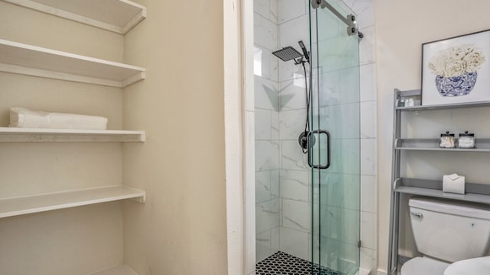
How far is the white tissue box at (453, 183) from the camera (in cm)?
152.8
